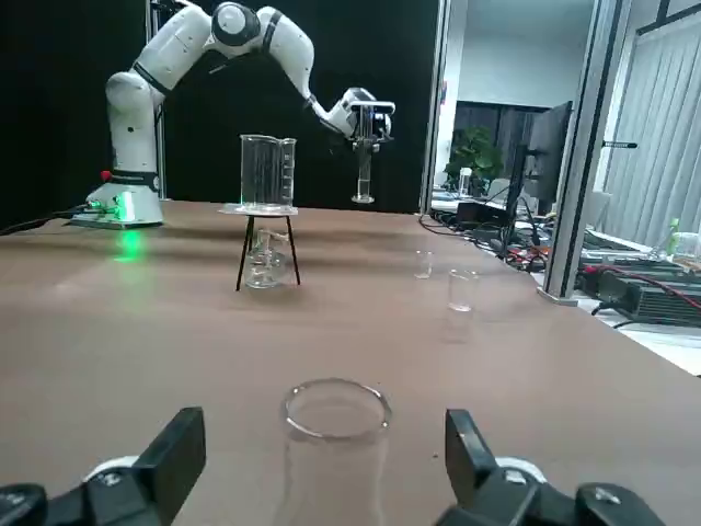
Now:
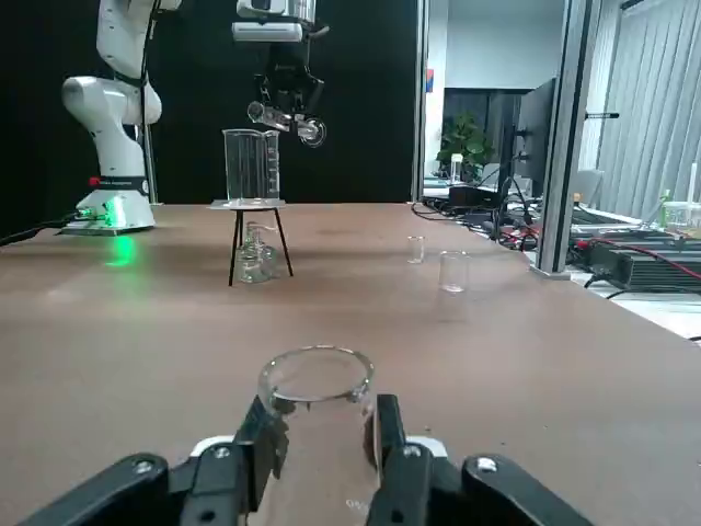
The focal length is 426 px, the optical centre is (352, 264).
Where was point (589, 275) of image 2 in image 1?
[597, 302]
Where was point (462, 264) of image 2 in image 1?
[471, 284]
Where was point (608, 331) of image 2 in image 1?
[615, 363]
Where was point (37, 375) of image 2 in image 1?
[41, 372]
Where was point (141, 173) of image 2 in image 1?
[153, 169]
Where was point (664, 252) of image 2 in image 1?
[672, 284]
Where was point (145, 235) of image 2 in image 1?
[152, 231]
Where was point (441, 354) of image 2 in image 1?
[448, 376]
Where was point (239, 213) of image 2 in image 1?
[251, 218]
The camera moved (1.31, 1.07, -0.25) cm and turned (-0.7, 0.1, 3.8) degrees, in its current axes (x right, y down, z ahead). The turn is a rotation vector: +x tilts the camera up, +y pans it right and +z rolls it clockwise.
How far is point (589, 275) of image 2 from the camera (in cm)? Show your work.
Same point in image 1: (597, 302)
Lens distortion: small
Without the rotation = (597, 302) rotated by (0.7, -0.1, -3.8) degrees = (598, 280)
Parallax in x = 598 − 589 = 9 px, too small to triangulate
Estimated depth ≈ 79.9 cm
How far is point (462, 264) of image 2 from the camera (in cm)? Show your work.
Same point in image 1: (471, 284)
Lens distortion: small
Without the rotation = (471, 284) rotated by (0.7, -0.1, -3.8) degrees = (471, 271)
Parallax in x = 471 − 462 = 9 px, too small to triangulate
Estimated depth ≈ 68.3 cm
